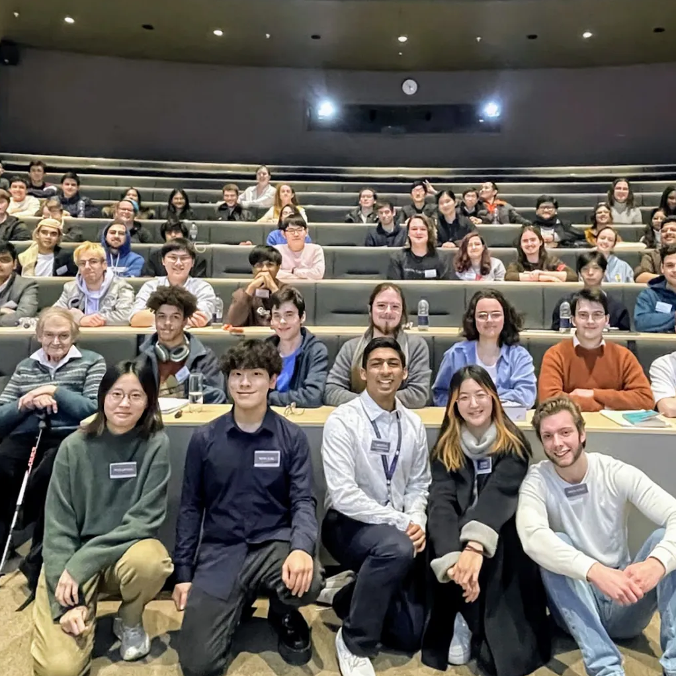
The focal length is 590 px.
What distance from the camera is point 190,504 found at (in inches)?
70.7

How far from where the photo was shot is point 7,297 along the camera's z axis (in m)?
3.24

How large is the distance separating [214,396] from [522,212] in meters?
4.90

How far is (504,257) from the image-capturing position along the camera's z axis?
4.41 metres

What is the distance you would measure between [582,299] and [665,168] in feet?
23.5

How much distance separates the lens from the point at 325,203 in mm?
7000

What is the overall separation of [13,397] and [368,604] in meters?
1.56

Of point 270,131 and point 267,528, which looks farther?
point 270,131

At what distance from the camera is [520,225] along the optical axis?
196 inches

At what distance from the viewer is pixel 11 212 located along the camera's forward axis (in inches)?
212

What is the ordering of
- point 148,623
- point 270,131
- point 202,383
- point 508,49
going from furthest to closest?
1. point 270,131
2. point 508,49
3. point 202,383
4. point 148,623

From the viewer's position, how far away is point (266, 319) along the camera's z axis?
3.06m

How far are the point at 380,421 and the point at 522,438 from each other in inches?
17.1

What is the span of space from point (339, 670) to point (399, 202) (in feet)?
19.0

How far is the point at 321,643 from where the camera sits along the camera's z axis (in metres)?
1.77

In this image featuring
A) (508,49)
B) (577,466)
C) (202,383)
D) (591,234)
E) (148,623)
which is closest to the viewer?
(577,466)

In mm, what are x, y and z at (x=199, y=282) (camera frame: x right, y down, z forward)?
(-757, -309, 3371)

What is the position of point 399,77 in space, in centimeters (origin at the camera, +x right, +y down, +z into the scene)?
(101, -421, 942)

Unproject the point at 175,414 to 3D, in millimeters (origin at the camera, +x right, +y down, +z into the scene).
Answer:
(-549, 260, 2102)

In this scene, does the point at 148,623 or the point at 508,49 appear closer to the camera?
the point at 148,623

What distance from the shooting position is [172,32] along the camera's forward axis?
8118 mm

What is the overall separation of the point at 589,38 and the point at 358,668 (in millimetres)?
8497

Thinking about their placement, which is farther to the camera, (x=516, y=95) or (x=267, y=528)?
(x=516, y=95)
